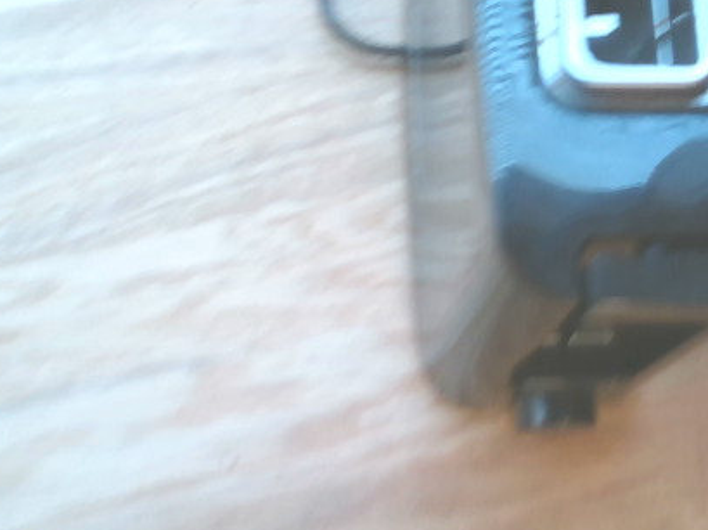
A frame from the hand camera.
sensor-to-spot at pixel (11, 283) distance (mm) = 392
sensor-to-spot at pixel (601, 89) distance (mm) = 251
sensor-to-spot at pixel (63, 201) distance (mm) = 401
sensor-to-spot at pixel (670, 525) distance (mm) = 384
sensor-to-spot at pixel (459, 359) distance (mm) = 338
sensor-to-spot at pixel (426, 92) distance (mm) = 393
